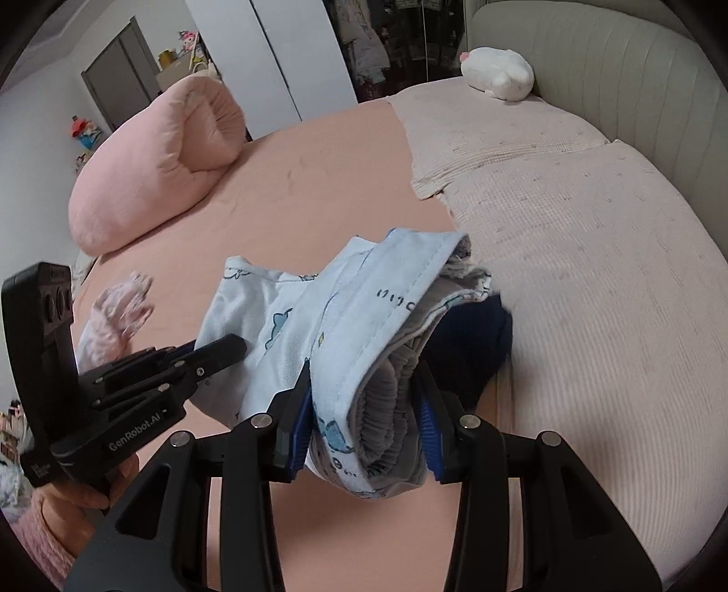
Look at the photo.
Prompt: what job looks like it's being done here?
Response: it looks like someone is folding or sorting clothes on a bed.

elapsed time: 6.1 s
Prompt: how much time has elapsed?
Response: 6.1 s have elapsed.

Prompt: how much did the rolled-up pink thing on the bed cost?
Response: can't tell its price from a photo.

Prompt: What's the depth of the point at pixel (346, 319) in this frame? I need it in centimeters.
Response: 9.9cm from the camera.

Prompt: Can you see whether point (382, 400) or the navy garment at pixel (469, 351) is farther from the camera?
Response: The navy garment at pixel (469, 351) is farther.

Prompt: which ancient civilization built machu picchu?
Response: the inca

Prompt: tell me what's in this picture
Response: two black grippers are handling a white printed piece of fabric over a bed with pink and cream bedding in a bedroom.

